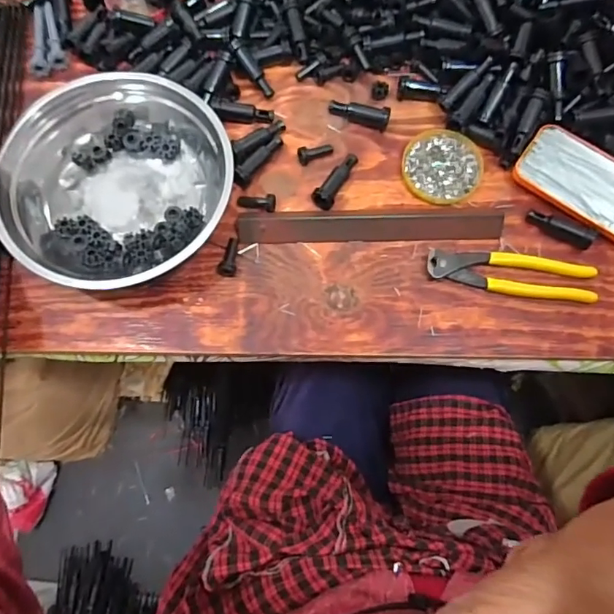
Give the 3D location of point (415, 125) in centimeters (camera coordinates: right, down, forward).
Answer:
(11.9, -20.1, 54.8)

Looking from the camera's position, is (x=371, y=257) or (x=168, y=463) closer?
(x=371, y=257)

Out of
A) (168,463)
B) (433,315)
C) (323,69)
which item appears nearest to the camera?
(433,315)

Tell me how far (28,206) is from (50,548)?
941 mm

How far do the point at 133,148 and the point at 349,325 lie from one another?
0.982ft

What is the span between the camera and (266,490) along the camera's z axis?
503 millimetres

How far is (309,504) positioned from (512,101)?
0.473 meters

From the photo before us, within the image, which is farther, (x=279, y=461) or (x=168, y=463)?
(x=168, y=463)

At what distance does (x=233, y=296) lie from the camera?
0.495 metres

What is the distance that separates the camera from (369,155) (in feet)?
1.774

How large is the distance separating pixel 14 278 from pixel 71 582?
850 millimetres

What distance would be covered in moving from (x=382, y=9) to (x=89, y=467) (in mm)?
1111

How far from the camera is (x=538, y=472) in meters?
1.084

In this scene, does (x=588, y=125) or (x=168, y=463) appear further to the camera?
(x=168, y=463)

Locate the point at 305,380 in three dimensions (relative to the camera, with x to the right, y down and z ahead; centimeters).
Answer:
(-0.2, 9.1, 61.8)

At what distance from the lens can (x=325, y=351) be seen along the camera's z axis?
1.577ft

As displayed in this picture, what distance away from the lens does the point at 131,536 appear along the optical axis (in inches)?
44.46

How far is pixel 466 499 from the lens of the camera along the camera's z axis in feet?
1.830

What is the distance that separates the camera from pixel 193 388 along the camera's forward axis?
1119mm

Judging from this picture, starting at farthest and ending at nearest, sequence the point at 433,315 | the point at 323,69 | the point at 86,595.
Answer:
the point at 86,595, the point at 323,69, the point at 433,315

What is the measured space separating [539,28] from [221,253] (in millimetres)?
410

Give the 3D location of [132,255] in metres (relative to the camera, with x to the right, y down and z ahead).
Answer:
(-0.172, -0.050, 0.488)

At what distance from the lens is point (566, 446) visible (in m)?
1.046
